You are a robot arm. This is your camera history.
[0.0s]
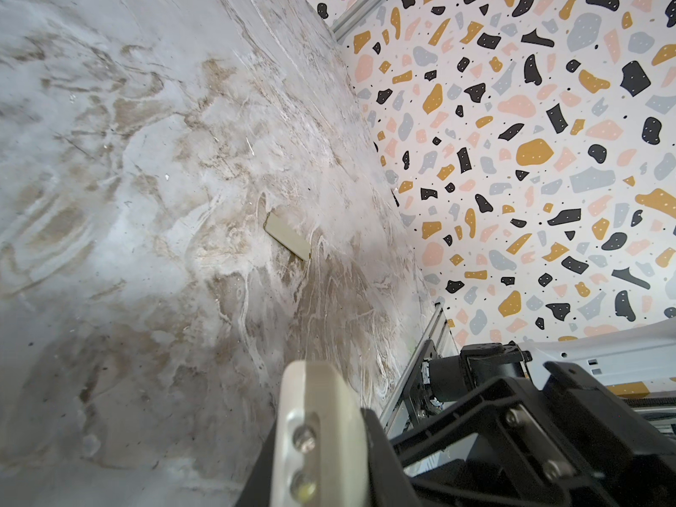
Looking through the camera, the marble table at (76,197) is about 14.5 cm away.
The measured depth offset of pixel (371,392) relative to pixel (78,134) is 17.4 cm.
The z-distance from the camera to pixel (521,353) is 39.5 cm.
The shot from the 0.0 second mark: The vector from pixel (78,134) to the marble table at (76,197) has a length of 3.8 cm.
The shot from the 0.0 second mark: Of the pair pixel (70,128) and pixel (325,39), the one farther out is pixel (325,39).
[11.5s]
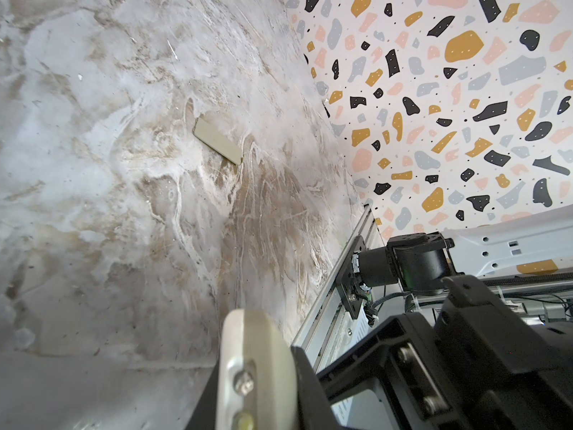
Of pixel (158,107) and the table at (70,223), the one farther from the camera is pixel (158,107).
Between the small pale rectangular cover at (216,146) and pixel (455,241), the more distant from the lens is pixel (455,241).
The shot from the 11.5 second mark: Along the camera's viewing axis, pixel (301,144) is 44.8 cm out.
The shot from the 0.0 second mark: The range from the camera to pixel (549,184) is 65.5 cm.
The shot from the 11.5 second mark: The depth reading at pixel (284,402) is 5.9 cm.
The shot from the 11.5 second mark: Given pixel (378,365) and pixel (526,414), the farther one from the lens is pixel (378,365).
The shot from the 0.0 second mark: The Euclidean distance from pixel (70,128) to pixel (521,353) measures 50.4 cm.
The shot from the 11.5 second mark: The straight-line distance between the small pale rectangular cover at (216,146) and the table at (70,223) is 14.8 cm.
